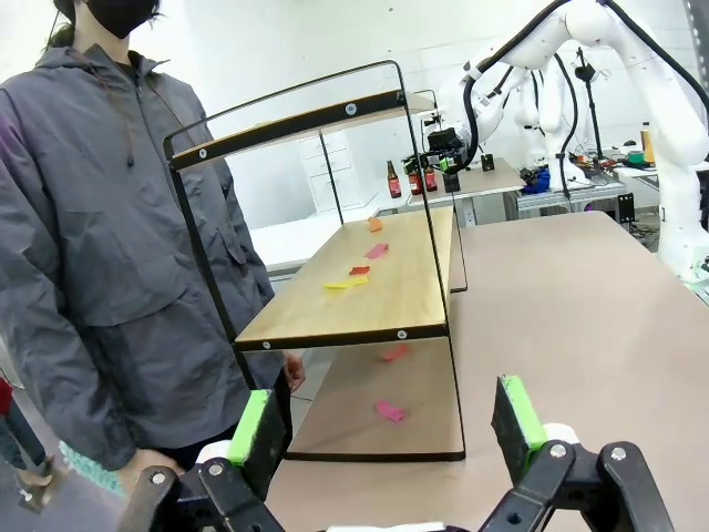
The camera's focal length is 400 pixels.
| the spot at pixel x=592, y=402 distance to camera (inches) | 15.0 |
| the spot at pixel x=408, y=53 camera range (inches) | 120.0 |
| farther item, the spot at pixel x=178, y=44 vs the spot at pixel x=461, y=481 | spot at pixel x=178, y=44 |
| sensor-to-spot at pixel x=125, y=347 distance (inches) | 17.9 |
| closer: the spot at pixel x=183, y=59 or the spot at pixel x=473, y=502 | spot at pixel x=473, y=502 |
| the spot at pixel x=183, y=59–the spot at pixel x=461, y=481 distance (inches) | 113.2 |
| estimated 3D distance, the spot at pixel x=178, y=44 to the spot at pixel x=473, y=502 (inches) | 116.4 |
